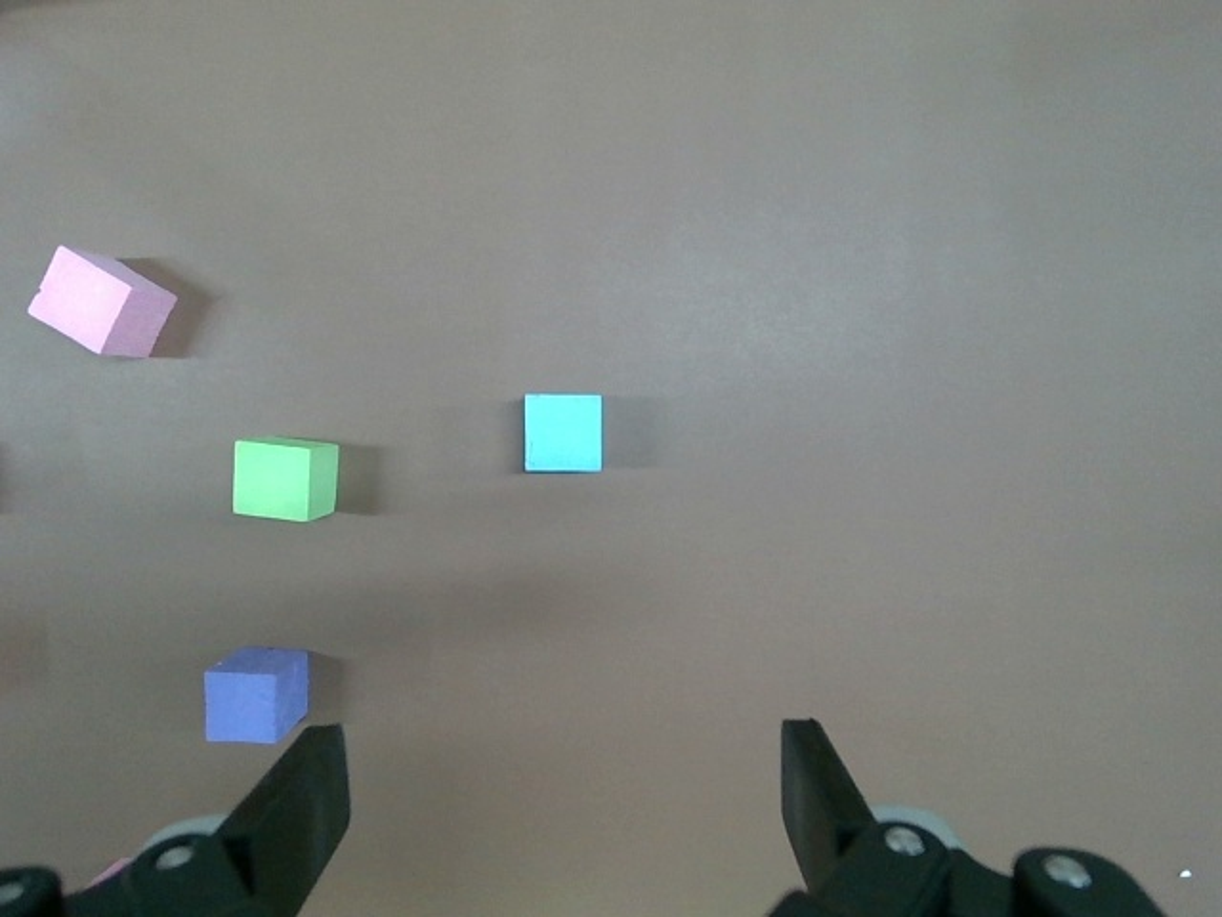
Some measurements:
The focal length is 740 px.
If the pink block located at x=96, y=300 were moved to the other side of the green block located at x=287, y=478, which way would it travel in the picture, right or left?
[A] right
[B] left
A
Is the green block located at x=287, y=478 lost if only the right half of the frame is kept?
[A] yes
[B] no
A
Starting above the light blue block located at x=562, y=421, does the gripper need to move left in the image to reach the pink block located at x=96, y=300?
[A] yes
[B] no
A
